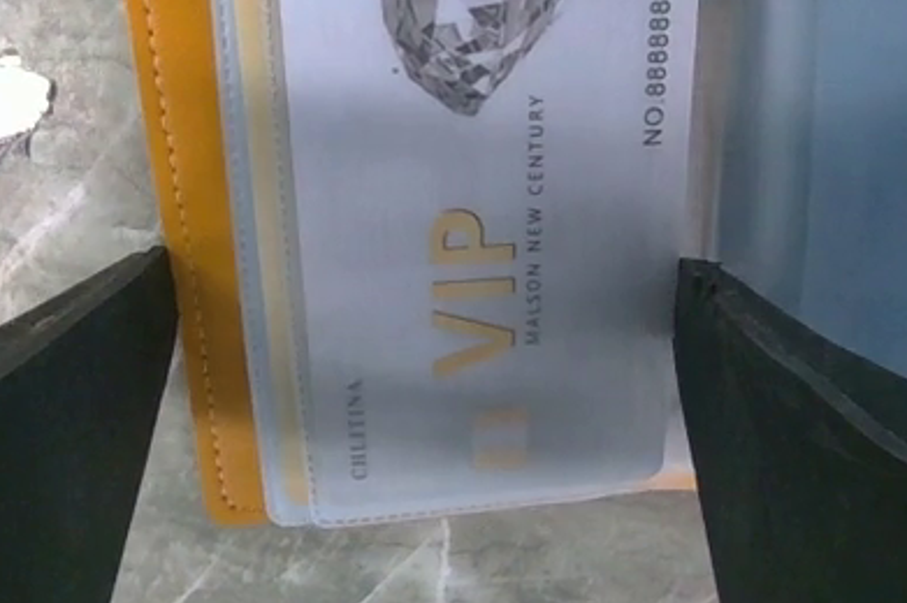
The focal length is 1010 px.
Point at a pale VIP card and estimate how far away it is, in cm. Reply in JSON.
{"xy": [483, 59], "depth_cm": 12.7}
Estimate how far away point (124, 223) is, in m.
0.150
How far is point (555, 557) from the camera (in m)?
0.180
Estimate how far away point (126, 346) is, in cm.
12.7
